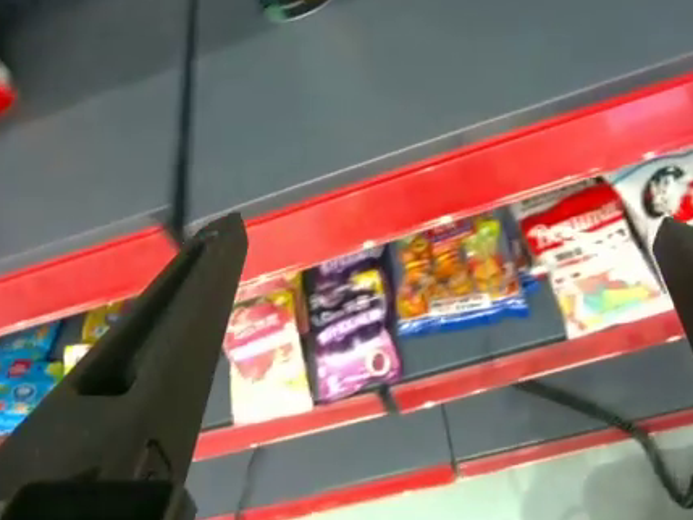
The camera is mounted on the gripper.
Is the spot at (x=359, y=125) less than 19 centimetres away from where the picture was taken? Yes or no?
No.
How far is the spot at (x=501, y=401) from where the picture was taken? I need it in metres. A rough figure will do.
0.97 metres.
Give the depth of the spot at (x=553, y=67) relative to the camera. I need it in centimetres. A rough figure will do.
27 centimetres.
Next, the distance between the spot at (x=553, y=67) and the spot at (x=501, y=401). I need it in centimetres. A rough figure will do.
81 centimetres.
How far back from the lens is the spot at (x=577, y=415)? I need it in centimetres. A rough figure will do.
91 centimetres.
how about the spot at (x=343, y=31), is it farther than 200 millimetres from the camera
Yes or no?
Yes.
